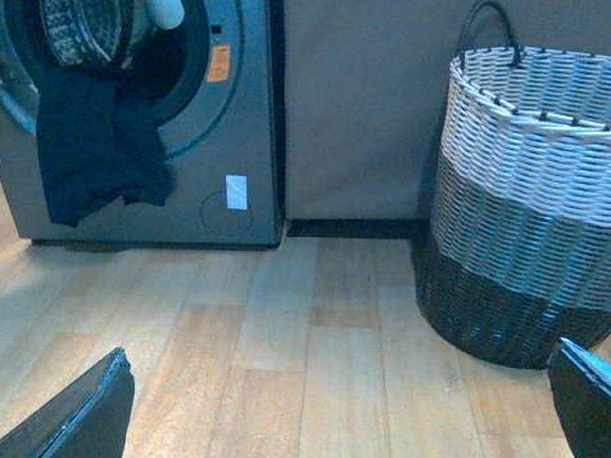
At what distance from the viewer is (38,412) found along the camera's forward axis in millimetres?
79

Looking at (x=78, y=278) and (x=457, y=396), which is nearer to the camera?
(x=457, y=396)

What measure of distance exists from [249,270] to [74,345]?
0.368 metres

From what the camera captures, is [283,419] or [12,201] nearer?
[283,419]

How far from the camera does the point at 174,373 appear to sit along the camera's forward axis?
32.08 inches

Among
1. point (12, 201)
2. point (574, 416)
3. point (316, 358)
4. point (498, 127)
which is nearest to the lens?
point (574, 416)

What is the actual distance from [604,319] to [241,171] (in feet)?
2.151

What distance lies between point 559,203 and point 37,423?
2.310ft

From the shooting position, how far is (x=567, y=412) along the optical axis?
98 millimetres

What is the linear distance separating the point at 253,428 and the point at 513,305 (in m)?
0.428

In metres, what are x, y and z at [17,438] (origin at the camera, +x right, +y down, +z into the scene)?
(-0.043, 0.031, 0.072)

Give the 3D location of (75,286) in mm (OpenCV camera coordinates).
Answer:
(-468, 116, 1007)

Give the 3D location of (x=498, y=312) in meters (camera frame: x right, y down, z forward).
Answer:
(0.298, 0.130, 0.788)

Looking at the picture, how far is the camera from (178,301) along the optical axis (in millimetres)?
974

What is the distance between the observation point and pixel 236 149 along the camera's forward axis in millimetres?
956

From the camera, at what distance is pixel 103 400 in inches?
3.32

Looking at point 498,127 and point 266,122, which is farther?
point 266,122

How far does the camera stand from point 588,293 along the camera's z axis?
718 millimetres

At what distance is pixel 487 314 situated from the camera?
802 millimetres

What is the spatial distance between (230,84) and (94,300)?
0.492m

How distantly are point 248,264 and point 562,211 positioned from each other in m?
0.621

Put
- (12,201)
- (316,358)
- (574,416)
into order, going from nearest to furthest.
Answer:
(574,416), (316,358), (12,201)

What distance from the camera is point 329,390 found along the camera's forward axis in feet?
2.598
